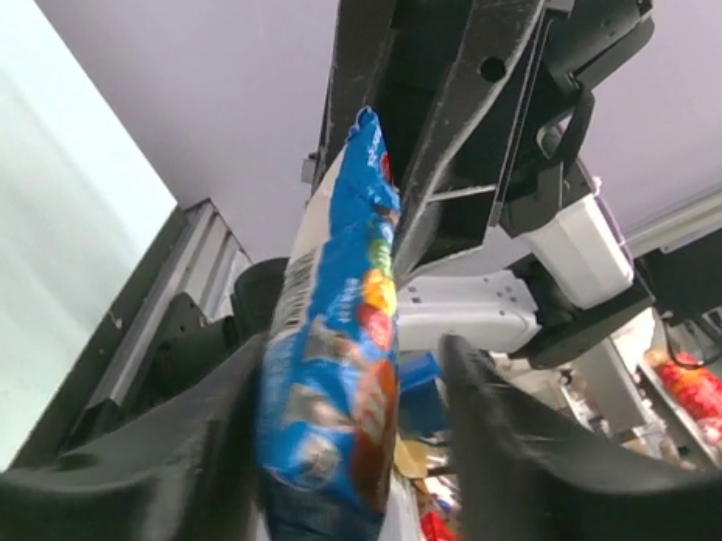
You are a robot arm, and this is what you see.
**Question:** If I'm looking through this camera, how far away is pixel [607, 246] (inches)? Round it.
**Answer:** That's 18 in.

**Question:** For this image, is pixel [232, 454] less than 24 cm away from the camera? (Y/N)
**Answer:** Y

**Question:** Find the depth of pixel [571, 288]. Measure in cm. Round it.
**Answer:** 49 cm from the camera.

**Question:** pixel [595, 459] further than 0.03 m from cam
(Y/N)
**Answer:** Y

